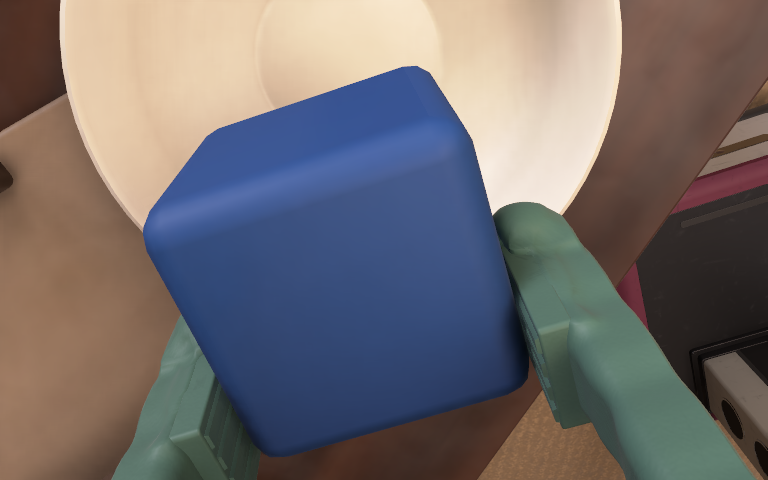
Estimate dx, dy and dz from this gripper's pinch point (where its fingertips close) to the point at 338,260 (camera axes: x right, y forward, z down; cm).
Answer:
(-0.5, -3.9, -1.3)

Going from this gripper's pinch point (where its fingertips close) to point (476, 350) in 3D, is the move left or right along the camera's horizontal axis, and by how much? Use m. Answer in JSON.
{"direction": "right", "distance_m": 0.018}

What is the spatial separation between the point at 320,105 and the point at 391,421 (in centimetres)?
6.3

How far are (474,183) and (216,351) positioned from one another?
51mm

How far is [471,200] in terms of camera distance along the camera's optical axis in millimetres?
94

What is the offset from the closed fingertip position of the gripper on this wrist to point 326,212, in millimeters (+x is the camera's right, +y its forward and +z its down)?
(-7, -42, -20)

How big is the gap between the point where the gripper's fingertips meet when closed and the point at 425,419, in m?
0.18

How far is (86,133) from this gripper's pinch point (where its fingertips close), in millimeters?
104

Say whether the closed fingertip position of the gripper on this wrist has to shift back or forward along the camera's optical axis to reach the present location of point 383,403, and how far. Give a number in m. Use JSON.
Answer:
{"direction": "back", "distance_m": 0.026}

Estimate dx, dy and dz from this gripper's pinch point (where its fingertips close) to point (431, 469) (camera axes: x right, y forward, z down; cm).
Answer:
(2.6, 17.5, 10.0)

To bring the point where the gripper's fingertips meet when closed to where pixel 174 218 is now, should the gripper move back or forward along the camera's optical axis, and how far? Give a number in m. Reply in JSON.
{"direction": "back", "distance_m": 0.041}

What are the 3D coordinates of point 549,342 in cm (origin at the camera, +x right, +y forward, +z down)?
(2.6, 9.5, 1.6)

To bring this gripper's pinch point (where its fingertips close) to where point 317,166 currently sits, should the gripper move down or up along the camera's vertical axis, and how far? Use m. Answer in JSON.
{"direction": "up", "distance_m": 0.027}

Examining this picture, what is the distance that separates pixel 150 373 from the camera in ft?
0.77

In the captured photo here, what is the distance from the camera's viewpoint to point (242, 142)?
11.6cm

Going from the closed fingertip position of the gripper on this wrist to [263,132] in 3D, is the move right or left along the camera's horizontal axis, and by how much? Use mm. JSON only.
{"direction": "left", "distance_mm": 22}

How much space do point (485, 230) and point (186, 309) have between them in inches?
1.97

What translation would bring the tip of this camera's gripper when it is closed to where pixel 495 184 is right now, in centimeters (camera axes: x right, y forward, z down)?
(4.1, 8.2, -3.6)

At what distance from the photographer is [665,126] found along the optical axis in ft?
0.78

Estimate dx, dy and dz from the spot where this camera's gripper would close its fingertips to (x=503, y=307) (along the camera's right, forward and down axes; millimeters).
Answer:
(22, -32, -5)
